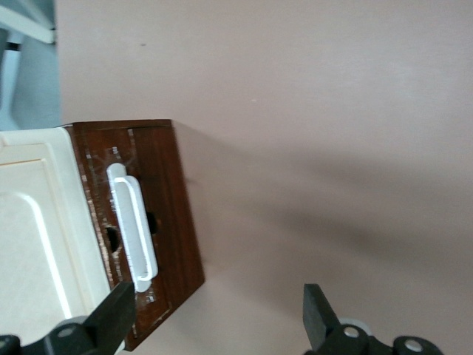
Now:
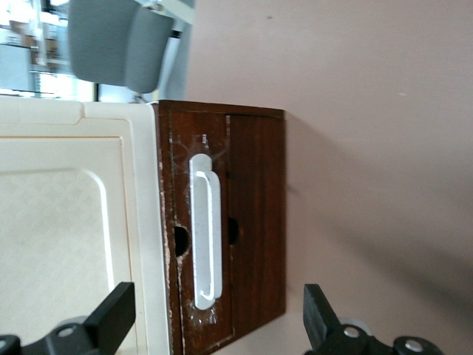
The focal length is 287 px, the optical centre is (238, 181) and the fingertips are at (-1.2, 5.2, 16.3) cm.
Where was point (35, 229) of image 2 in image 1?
out of view
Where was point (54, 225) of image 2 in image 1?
out of view
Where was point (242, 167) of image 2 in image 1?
[149, 169]
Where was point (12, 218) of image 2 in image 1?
out of view
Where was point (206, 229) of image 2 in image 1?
[133, 223]
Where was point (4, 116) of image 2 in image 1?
out of view
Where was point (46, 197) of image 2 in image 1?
out of view
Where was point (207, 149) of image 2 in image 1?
[118, 158]
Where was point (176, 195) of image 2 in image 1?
[102, 201]
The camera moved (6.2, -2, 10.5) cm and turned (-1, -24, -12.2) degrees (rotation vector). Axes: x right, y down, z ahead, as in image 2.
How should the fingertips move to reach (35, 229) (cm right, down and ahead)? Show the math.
Match in image 1: out of view, so can't triangulate
Estimated depth ≈ 27.8 cm
Right of the camera = (x − centre x) × depth / focal length = (35 − 238) × 27.8 / 287 = -19.7 cm
Down from the camera = (y − centre y) × depth / focal length = (229 − 181) × 27.8 / 287 = 4.6 cm
From the fingertips = (right, down, depth) − fingertips = (-19.7, 4.6, 27.8) − (-1.2, 5.2, 16.3) = (-18.5, -0.6, 11.5) cm
Would the fingertips close on that exact spot? no
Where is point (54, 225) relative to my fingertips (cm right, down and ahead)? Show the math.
Match in image 1: out of view, so can't triangulate
Estimated depth ≈ 28.6 cm
Right of the camera ≈ -18.5 cm
Down from the camera ≈ 4.4 cm
From the fingertips = (right, down, depth) − fingertips = (-18.5, 4.4, 28.6) − (-1.2, 5.2, 16.3) = (-17.3, -0.8, 12.3) cm
Would the fingertips close on that exact spot? no
